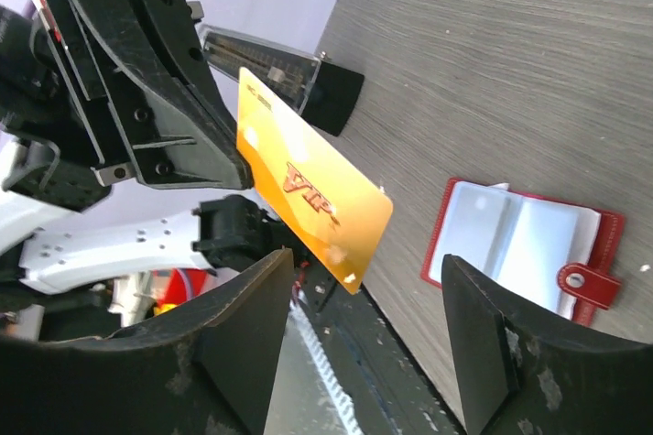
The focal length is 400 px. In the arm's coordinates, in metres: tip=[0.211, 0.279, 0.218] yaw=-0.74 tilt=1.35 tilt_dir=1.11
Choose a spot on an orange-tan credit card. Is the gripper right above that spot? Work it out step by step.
Orange-tan credit card: pixel (332, 206)
Where the gripper would land: (363, 261)
Offset right in the image ~ -0.001 m
Offset up in the image ~ 0.019 m
Image right, in the arm's axes = (cos(yaw), sin(yaw)) = (cos(-0.74), sin(-0.74)) = (0.738, -0.674)
Image up, in the arm's axes = (-sin(yaw), cos(yaw)) = (0.674, 0.738)
Move = offset right * image right + offset up * image up = -0.001 * (0.738, -0.674) + 0.019 * (0.674, 0.738) = (0.012, 0.015) m
Target = tip + move = (0.211, 0.279) + (0.012, 0.015) = (0.223, 0.294) m
Distance to move = sqrt(0.012**2 + 0.015**2) = 0.019 m
Lined up (within 0.02 m)? 0.019 < 0.02, so yes
